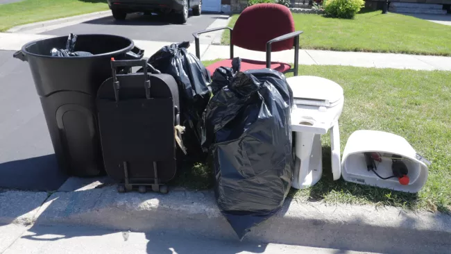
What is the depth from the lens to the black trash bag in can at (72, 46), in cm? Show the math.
Edges: (50, 54), (92, 53)
Actual size across the line of sight ≈ 31.0 cm
Apparent size = √((92 - 50)² + (54 - 53)²) = 42 px
Focal length ≈ 370 px
Depth = focal length · actual size / apparent size = 370 · 31.0 / 42 = 273.1 cm
